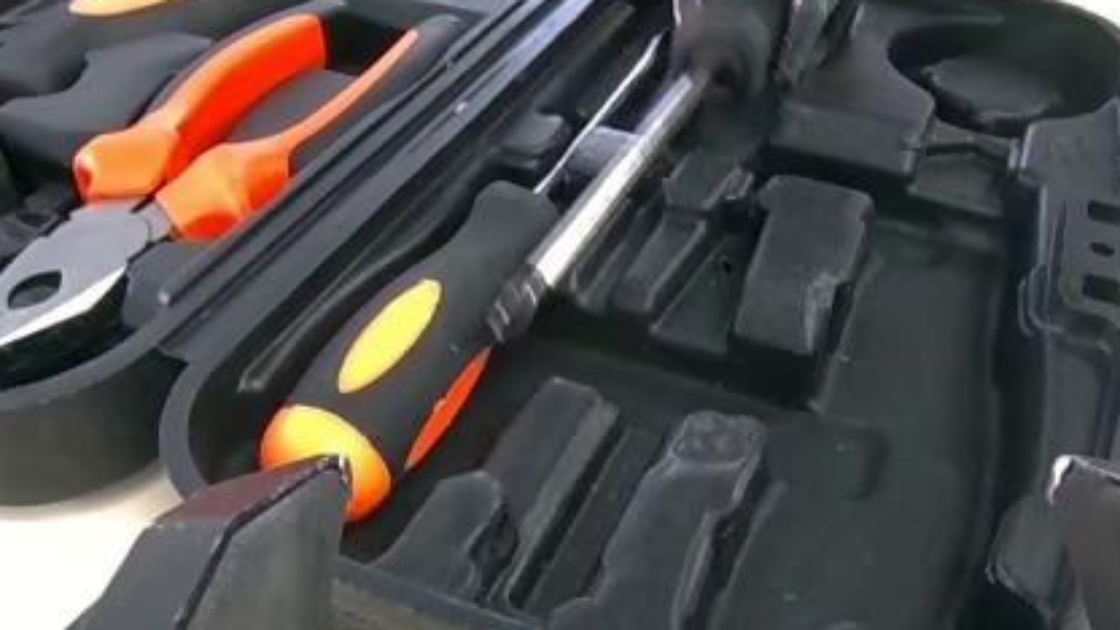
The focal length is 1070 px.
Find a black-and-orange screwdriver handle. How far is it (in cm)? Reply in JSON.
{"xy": [378, 397], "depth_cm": 16.8}
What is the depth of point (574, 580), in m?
0.168
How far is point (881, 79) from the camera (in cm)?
25.6
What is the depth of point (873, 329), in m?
0.219
